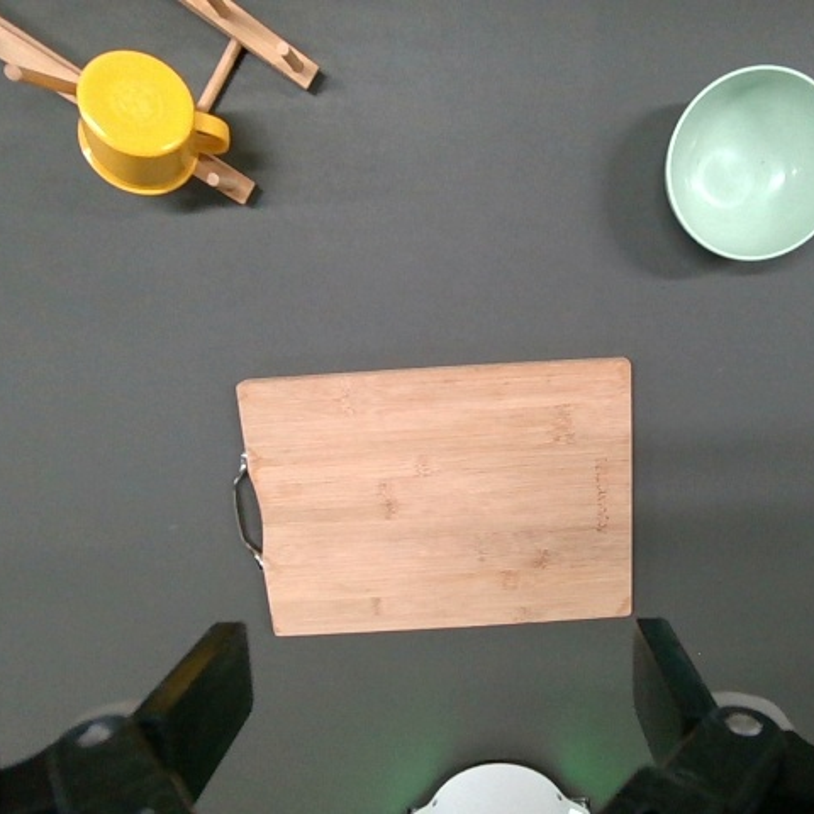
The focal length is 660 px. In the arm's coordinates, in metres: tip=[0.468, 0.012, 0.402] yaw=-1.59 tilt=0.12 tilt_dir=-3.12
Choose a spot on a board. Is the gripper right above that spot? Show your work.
Board: at (438, 492)
Spot straight below the gripper: (470, 390)
Gap right in the image ≈ -0.029 m
Gap up in the image ≈ -0.091 m
Image right, in the arm's axes = (cos(yaw), sin(yaw)) = (cos(-1.59), sin(-1.59)) = (-0.019, -1.000)
Image up, in the arm's axes = (-sin(yaw), cos(yaw)) = (1.000, -0.019)
Move = gap right × image right + gap up × image up = -0.029 × (-0.019, -1.000) + (-0.091) × (1.000, -0.019) = (-0.090, 0.031) m
New position = tip + move = (0.468, 0.012) + (-0.090, 0.031) = (0.378, 0.043) m
Length of the move = √((-0.090)² + 0.031²) = 0.095 m
Lined up (within 0.02 m)? 0.095 ≥ 0.02, so no
